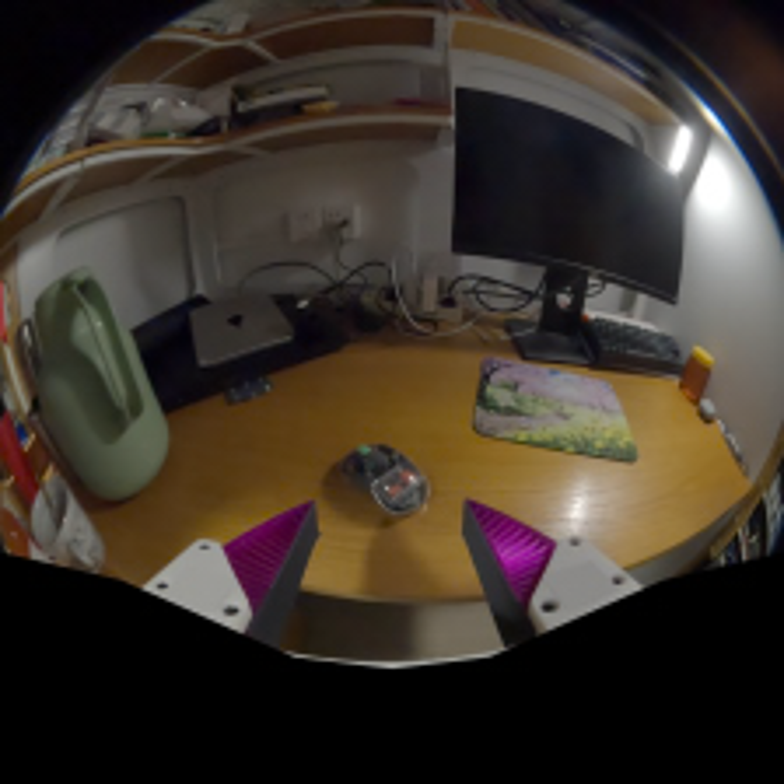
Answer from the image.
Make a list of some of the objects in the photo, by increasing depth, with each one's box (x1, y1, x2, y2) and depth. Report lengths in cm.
1. transparent computer mouse: [343, 444, 430, 514]; 29.6 cm
2. floral mouse pad: [476, 357, 637, 462]; 42.9 cm
3. black keyboard: [588, 318, 682, 374]; 51.1 cm
4. black cable: [469, 276, 546, 312]; 62.8 cm
5. white power outlet: [322, 203, 360, 242]; 64.4 cm
6. white power outlet: [287, 206, 322, 242]; 64.9 cm

